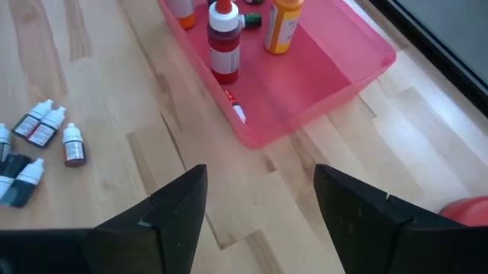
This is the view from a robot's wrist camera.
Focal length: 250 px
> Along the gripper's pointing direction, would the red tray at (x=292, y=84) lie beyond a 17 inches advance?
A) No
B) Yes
A
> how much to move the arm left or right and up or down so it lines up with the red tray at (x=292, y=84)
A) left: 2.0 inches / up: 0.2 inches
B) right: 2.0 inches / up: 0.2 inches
B
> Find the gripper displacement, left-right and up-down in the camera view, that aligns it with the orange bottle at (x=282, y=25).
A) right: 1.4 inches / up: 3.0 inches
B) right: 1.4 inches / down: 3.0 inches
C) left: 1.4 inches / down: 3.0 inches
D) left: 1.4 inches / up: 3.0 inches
A
